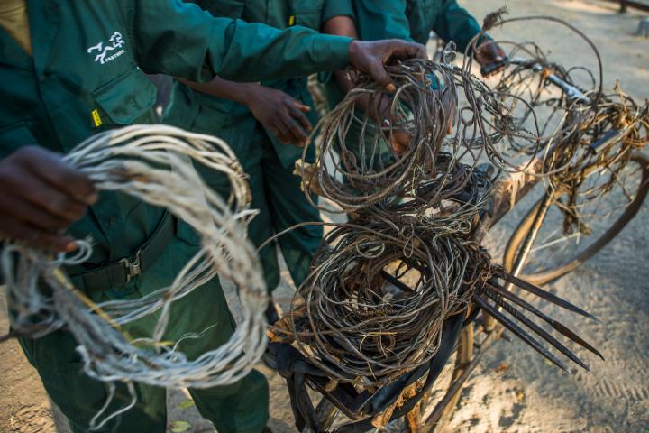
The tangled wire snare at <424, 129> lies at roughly 1.803 m from the camera.
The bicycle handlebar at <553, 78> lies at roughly 2.516 m from the camera.
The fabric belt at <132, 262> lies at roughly 1.909 m from the camera.
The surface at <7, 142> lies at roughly 1.711 m from the camera.
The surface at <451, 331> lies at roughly 1.878 m from the camera.
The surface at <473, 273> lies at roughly 1.878 m from the camera.
